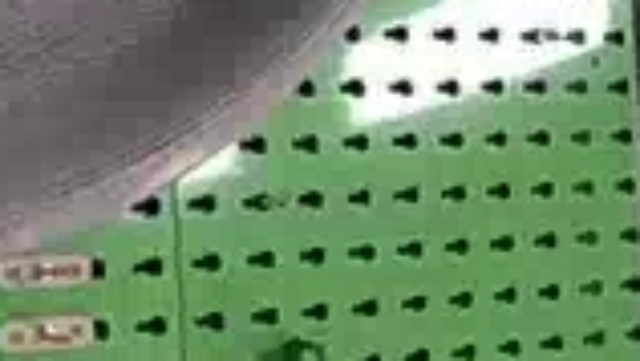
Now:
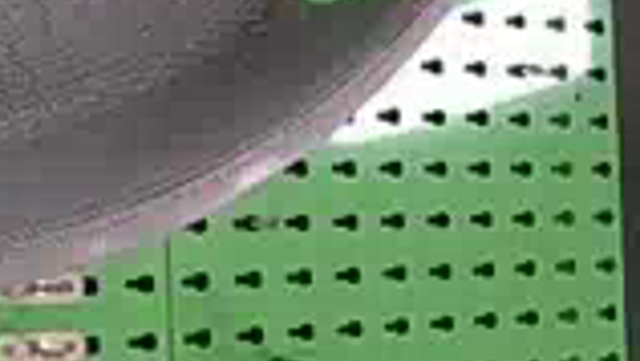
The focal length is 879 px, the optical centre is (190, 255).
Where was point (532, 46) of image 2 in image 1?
[548, 11]
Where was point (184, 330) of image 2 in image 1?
[195, 313]
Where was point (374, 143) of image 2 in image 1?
[388, 116]
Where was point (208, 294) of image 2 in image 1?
[220, 275]
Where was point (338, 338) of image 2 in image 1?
[353, 317]
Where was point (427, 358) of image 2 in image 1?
[446, 336]
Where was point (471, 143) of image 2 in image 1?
[487, 113]
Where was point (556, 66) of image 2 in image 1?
[573, 31]
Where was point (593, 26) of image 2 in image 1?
out of view
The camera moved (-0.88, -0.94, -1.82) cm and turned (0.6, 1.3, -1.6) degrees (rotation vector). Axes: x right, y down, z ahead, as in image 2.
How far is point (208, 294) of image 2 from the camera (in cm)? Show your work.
Same point in image 1: (220, 275)
Lens distortion: small
Without the rotation = (220, 275) rotated by (-0.6, -1.3, 1.6) degrees = (199, 285)
Parallax in x = 199 - 208 = -9 px, too small to triangulate
Depth by eye: about 75.9 cm
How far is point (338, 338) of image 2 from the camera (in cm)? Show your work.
Same point in image 1: (353, 317)
Lens distortion: small
Without the rotation = (353, 317) rotated by (-0.6, -1.3, 1.6) degrees = (331, 330)
Parallax in y = 330 - 338 = -8 px, too small to triangulate
Depth by eye: about 79.7 cm
